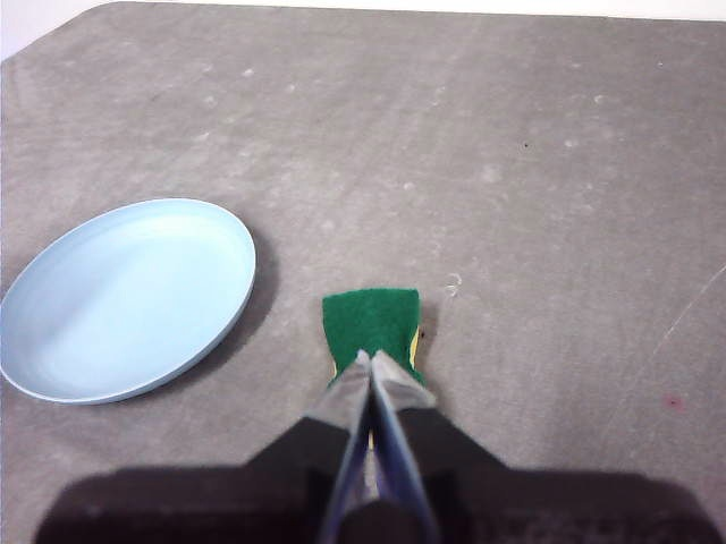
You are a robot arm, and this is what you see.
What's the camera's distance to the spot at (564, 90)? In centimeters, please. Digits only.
54.4
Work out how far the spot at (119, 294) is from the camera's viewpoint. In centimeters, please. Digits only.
41.7
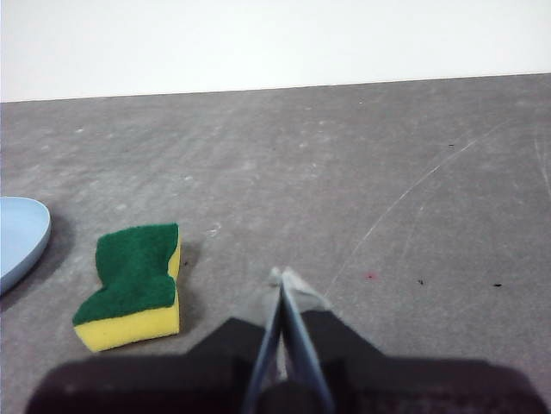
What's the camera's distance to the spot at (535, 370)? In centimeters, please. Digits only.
22.6
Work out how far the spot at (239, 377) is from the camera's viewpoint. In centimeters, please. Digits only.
6.3
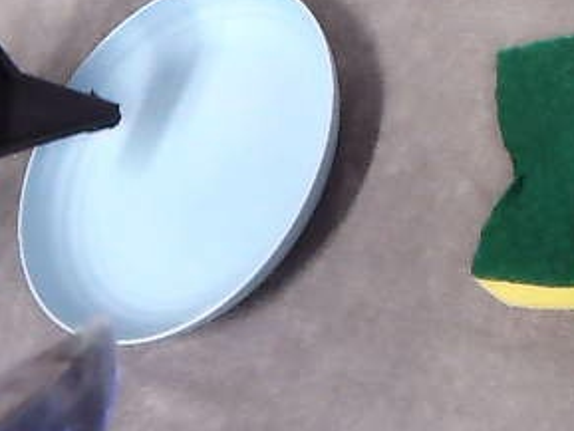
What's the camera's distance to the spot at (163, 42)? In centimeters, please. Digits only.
51.7
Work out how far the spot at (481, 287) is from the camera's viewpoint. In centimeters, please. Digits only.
35.8
